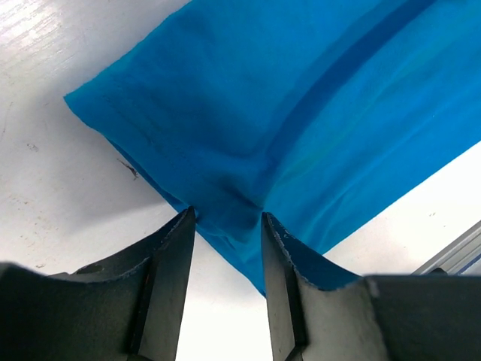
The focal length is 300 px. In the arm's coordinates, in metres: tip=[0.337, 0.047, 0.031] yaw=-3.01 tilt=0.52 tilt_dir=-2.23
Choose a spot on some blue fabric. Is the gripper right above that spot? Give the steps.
Blue fabric: pixel (306, 112)
Going straight down, the gripper lands at: (219, 203)
Offset right in the image ≈ 0.049 m
Offset up in the image ≈ 0.045 m
Image right, in the arm's axes = (cos(yaw), sin(yaw)) = (cos(-3.01), sin(-3.01)) = (-0.991, -0.131)
Image up, in the arm's axes = (-sin(yaw), cos(yaw)) = (0.131, -0.991)
Move = offset right × image right + offset up × image up = 0.049 × (-0.991, -0.131) + 0.045 × (0.131, -0.991) = (-0.043, -0.051) m
New position = tip + move = (0.337, 0.047) + (-0.043, -0.051) = (0.294, -0.004) m
Distance to move = √((-0.043)² + (-0.051)²) = 0.067 m
Lined up (within 0.02 m)? 0.067 ≥ 0.02, so no
